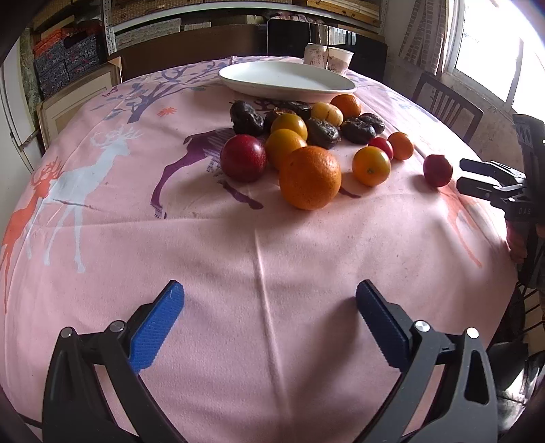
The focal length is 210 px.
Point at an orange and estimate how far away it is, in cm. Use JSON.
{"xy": [309, 179], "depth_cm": 12.8}
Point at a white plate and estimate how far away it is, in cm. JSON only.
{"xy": [279, 80], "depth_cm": 35.6}
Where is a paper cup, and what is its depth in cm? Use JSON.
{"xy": [339, 59], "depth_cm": 41.0}
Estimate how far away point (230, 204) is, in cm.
15.7
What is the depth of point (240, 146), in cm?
15.1
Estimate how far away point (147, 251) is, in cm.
12.7
